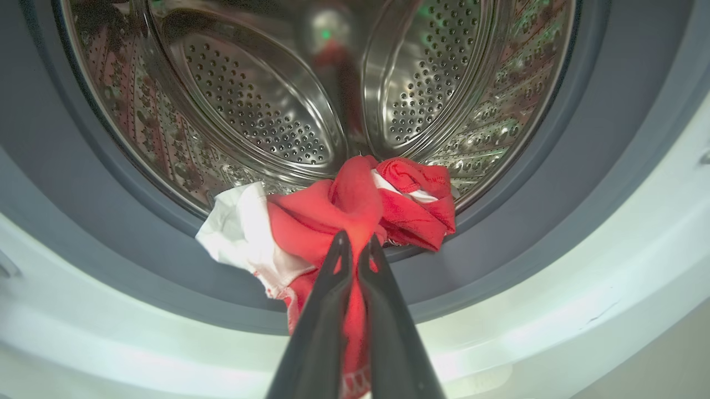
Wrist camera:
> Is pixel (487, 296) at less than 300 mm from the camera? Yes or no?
yes
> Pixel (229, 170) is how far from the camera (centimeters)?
45.1 cm from the camera.
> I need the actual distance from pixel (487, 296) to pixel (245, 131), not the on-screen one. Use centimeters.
About 45.8 cm apart.
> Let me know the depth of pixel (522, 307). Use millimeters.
The depth is 213 mm.
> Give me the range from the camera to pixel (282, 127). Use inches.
Its depth is about 18.8 in.
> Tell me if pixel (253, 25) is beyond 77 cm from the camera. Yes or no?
no
